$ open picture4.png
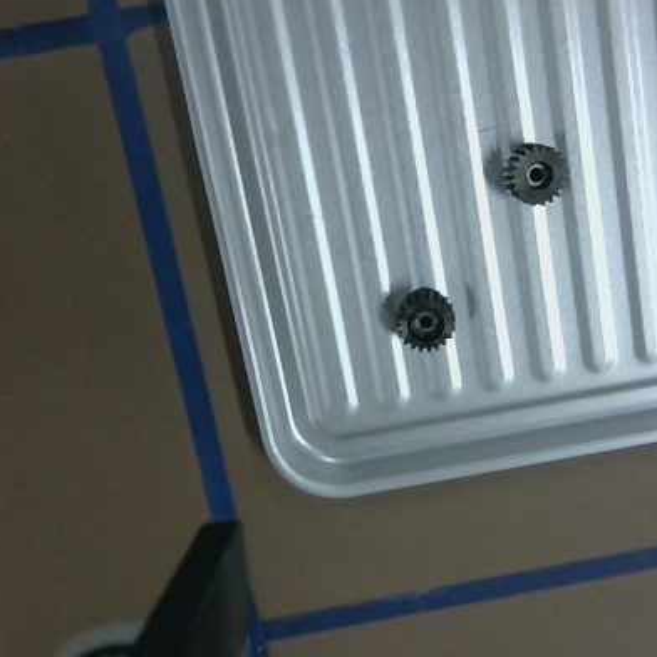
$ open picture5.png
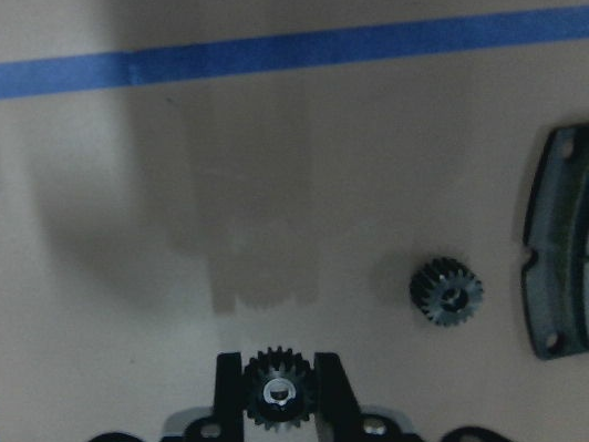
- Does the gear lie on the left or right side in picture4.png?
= right
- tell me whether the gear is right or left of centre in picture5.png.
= right
